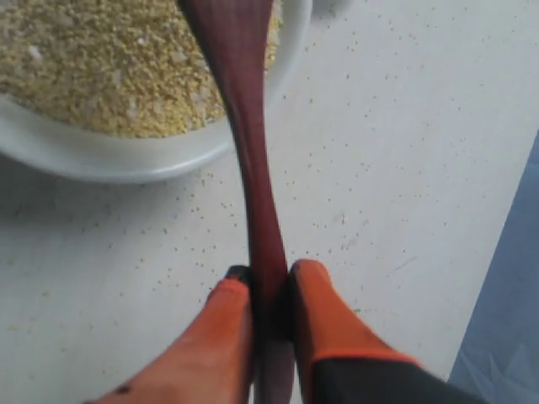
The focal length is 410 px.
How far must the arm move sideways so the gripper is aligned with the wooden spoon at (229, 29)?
Left by 1.0 centimetres
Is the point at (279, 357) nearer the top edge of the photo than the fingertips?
No
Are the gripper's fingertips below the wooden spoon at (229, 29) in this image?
Yes
